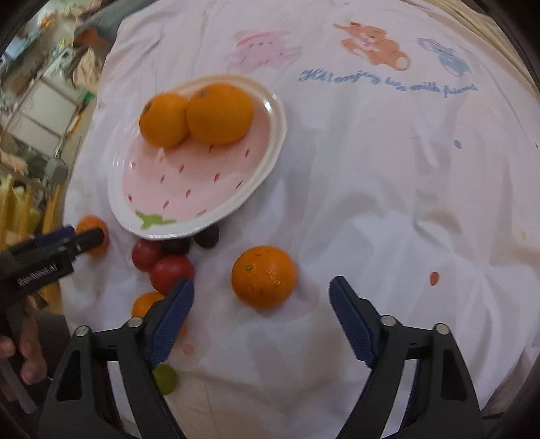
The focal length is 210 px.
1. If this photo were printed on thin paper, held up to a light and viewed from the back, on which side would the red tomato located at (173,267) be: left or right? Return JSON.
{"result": "right"}
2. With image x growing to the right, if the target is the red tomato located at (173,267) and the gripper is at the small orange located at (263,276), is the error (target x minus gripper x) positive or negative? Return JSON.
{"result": "negative"}
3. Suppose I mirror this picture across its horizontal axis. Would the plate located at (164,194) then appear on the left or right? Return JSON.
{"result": "left"}
